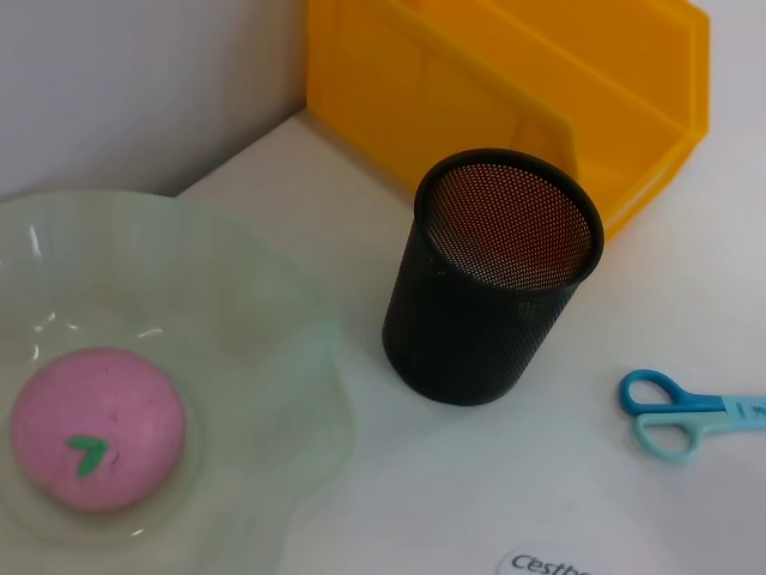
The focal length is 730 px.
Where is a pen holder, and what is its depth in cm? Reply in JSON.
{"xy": [491, 294], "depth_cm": 29.3}
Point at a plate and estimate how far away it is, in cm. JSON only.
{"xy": [253, 312], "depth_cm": 35.2}
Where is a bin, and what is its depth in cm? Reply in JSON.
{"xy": [479, 84], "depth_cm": 35.3}
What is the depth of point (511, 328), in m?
0.315
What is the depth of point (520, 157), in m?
0.333
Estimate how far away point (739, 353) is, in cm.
41.7
